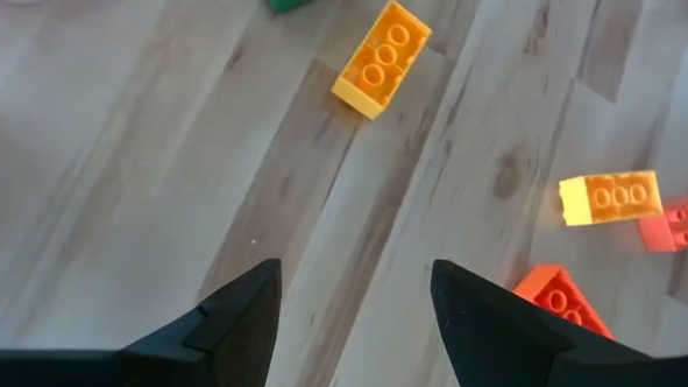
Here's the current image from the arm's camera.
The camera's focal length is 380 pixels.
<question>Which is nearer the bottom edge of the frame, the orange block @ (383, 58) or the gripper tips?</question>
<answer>The gripper tips are closer to the bottom edge than the orange block @ (383, 58).</answer>
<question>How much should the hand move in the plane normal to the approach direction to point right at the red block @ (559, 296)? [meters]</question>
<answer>The alignment correction needed for the red block @ (559, 296) in the gripper's own frame is 0.133 m to the right and 0.073 m down.</answer>
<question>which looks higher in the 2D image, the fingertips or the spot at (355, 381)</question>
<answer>In the 2D image, the fingertips appear higher than the spot at (355, 381).</answer>
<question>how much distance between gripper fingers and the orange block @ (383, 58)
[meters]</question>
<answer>I'd put it at 0.165 m.</answer>
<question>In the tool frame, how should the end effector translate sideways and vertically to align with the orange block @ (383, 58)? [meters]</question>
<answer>Shift 0.023 m to the right and 0.066 m up.</answer>
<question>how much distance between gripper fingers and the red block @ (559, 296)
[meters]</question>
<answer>I'd put it at 0.185 m.</answer>
